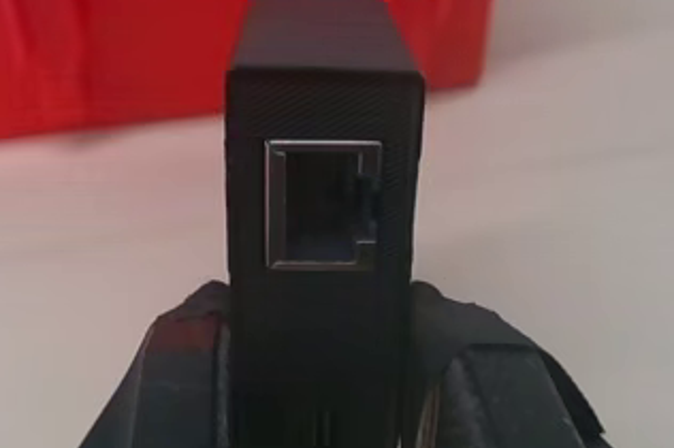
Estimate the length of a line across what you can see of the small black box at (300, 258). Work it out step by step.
True span ≈ 1.8 cm
Opposite edges: (229, 258), (410, 258)
Span in the image = 410 − 229 = 181 px
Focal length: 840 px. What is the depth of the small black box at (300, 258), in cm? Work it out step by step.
Depth = focal length × true span / span in the image = 840 × 1.8 / 181 = 8.4 cm
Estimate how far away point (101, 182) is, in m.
0.216
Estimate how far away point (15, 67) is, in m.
0.213
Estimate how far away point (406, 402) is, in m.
0.088
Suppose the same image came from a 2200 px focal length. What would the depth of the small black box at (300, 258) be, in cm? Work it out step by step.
Depth = focal length × true span / span in the image = 2200 × 1.8 / 181 = 21.9 cm
